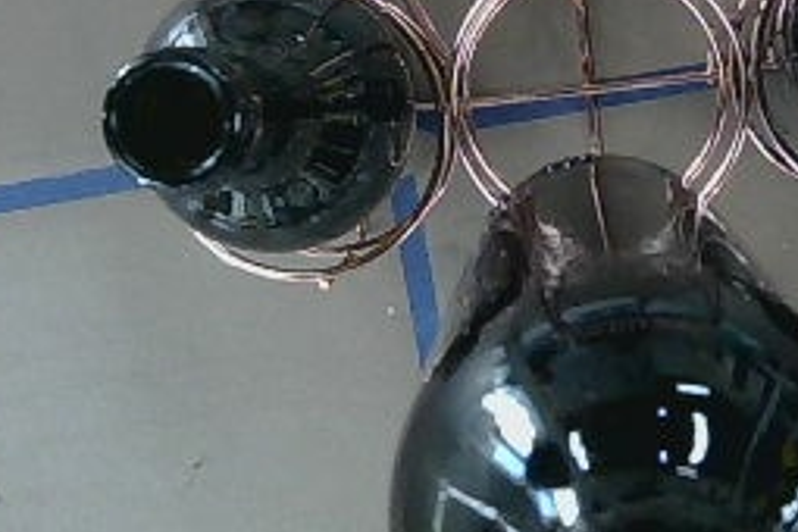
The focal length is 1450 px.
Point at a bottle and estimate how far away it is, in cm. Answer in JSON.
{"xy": [261, 114], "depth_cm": 28.8}
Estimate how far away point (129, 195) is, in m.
0.53
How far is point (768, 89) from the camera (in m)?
0.43
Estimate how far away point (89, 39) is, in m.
0.52
